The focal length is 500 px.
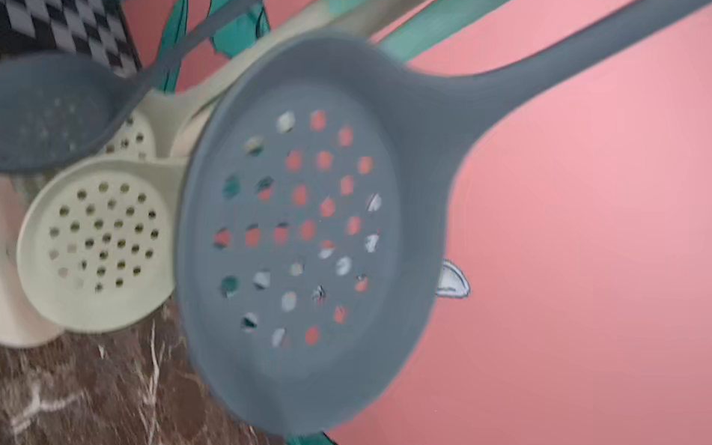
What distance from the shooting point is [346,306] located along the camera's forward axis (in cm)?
16.8

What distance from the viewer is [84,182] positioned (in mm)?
250

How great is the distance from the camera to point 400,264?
179 millimetres

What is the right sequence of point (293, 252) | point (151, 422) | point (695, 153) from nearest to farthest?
point (293, 252) → point (151, 422) → point (695, 153)

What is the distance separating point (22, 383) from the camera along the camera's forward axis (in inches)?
12.64

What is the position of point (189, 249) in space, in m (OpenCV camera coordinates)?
(-0.041, 0.006, 0.119)

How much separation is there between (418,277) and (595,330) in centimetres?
52.3

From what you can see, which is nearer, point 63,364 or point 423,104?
point 423,104

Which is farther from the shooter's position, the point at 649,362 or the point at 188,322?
the point at 649,362

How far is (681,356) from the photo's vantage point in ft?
2.08

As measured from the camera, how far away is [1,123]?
0.789 feet

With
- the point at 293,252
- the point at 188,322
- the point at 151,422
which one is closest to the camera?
the point at 188,322

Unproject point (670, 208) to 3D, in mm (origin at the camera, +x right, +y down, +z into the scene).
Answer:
(309, -17, 620)

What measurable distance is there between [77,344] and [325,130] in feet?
1.13

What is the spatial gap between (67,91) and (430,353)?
0.52 m

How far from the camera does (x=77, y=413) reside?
360mm

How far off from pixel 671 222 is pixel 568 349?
16.2 cm

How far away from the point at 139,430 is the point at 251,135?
38.1cm

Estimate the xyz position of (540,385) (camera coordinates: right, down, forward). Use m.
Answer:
(0.195, 0.169, 0.655)

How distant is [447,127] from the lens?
169 millimetres

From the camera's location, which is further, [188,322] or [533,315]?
[533,315]

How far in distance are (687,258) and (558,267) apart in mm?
114

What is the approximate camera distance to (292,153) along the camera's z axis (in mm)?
145
